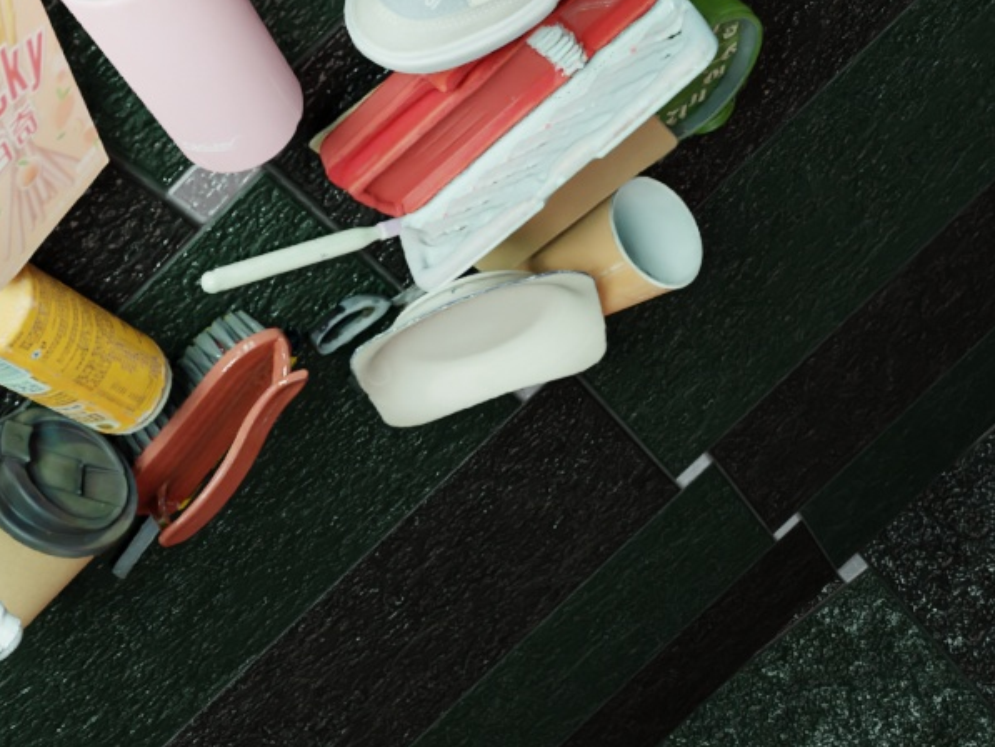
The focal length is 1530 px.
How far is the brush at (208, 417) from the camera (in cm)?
90.2
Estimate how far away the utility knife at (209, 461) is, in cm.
98.1
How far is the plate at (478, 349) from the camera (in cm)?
100.1
